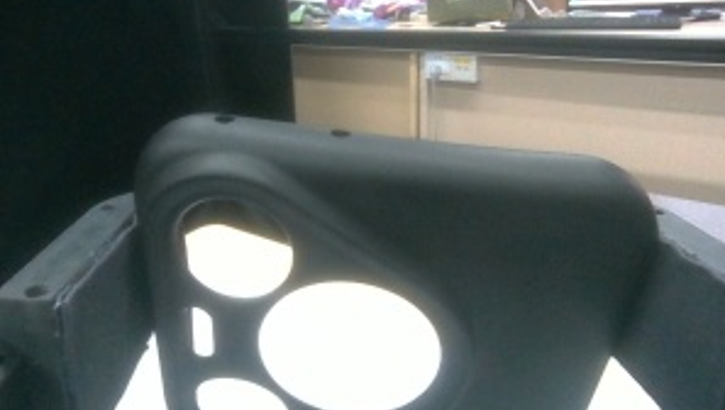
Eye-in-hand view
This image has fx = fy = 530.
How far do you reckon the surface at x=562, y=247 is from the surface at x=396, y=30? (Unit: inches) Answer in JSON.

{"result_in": 44.7}

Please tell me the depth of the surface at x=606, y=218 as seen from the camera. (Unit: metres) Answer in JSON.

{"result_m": 0.079}

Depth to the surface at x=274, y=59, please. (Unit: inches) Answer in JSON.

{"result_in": 56.3}

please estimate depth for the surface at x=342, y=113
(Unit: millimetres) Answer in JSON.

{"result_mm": 1952}

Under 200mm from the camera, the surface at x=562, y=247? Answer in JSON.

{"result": true}

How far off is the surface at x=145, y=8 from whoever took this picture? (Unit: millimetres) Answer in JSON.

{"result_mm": 1383}

